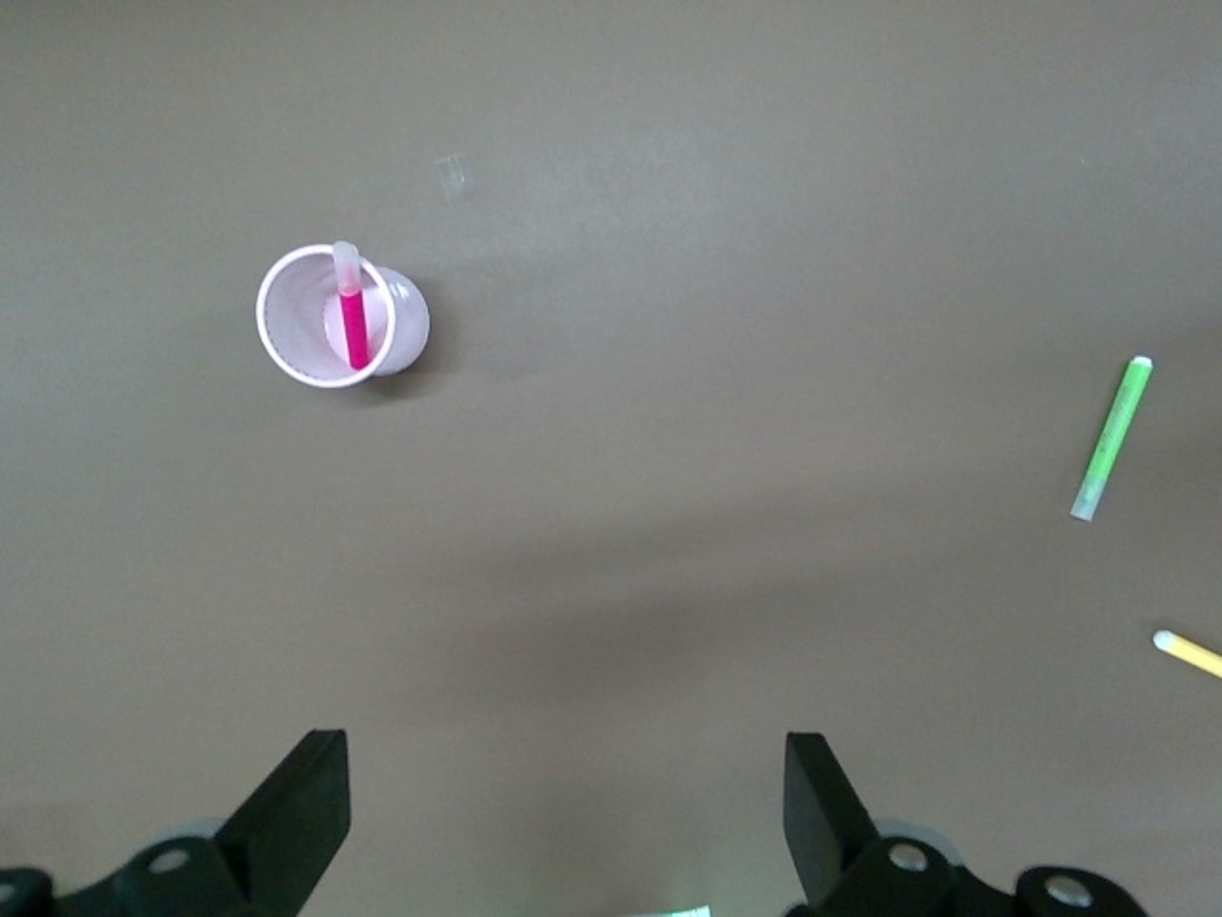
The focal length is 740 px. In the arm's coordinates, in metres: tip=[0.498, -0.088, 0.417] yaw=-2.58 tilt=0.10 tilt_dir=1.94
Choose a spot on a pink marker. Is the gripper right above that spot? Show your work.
Pink marker: pixel (358, 323)
Going straight down, the gripper lands at: (614, 444)
Gap right in the picture: about -0.174 m
Gap up in the picture: about 0.098 m
Picture right, in the arm's axes = (cos(yaw), sin(yaw)) = (cos(-2.58), sin(-2.58)) = (-0.846, -0.533)
Picture up, in the arm's axes = (-sin(yaw), cos(yaw)) = (0.533, -0.846)
Move = gap right * picture right + gap up * picture up = -0.174 * (-0.846, -0.533) + 0.098 * (0.533, -0.846) = (0.199, 0.010) m
Target = tip + move = (0.498, -0.088) + (0.199, 0.010) = (0.697, -0.078) m
Distance to move = sqrt(0.199^2 + 0.010^2) = 0.199 m
Lined up (within 0.02 m)? 0.199 >= 0.02, so no
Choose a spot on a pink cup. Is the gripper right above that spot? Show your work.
Pink cup: pixel (291, 327)
Going straight down, the gripper lands at: (614, 444)
Gap right in the picture: about -0.222 m
Gap up in the picture: about 0.096 m
Picture right, in the arm's axes = (cos(yaw), sin(yaw)) = (cos(-2.58), sin(-2.58)) = (-0.846, -0.533)
Picture up, in the arm's axes = (-sin(yaw), cos(yaw)) = (0.533, -0.846)
Move = gap right * picture right + gap up * picture up = -0.222 * (-0.846, -0.533) + 0.096 * (0.533, -0.846) = (0.239, 0.037) m
Target = tip + move = (0.498, -0.088) + (0.239, 0.037) = (0.737, -0.051) m
Distance to move = sqrt(0.239^2 + 0.037^2) = 0.242 m
Lined up (within 0.02 m)? 0.242 >= 0.02, so no
